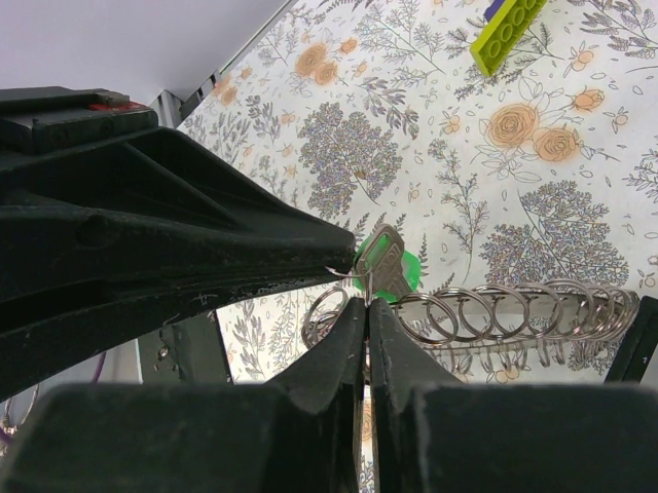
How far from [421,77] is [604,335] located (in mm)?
278

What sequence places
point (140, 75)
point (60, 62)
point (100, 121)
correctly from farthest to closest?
point (140, 75) → point (60, 62) → point (100, 121)

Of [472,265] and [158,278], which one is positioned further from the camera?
[472,265]

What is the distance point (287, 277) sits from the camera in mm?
144

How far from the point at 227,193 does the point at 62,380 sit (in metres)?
0.59

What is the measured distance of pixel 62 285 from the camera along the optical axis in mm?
109

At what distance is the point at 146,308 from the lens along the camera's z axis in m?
0.13

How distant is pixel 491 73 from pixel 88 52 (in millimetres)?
581

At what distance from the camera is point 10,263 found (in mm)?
99

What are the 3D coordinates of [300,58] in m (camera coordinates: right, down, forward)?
(-0.033, -0.226, 0.539)

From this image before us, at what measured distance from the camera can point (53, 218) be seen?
10.2 cm

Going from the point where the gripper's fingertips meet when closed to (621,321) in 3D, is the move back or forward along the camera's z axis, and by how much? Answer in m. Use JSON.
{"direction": "forward", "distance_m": 0.090}

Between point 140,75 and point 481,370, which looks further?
point 140,75

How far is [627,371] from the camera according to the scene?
8.78 inches

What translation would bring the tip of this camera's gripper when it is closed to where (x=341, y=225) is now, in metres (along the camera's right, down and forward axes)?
(-0.001, -0.039, 0.261)

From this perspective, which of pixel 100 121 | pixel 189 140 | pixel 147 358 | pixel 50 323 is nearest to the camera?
pixel 50 323

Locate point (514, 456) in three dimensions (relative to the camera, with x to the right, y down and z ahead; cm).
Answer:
(1.3, 1.4, 2.9)

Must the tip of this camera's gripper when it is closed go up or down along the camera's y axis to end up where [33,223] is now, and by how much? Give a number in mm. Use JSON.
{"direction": "up", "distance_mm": 25}

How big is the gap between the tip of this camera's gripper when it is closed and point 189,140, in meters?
0.09

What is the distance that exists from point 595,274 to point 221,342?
0.34 metres

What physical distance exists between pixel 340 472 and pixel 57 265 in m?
0.08

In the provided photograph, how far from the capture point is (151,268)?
4.76 inches

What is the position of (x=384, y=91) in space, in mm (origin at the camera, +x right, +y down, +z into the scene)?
(55, -152, 434)

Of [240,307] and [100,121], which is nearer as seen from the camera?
[100,121]

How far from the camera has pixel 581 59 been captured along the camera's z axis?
31.8 centimetres

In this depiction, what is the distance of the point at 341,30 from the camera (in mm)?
508

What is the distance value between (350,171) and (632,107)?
0.772ft
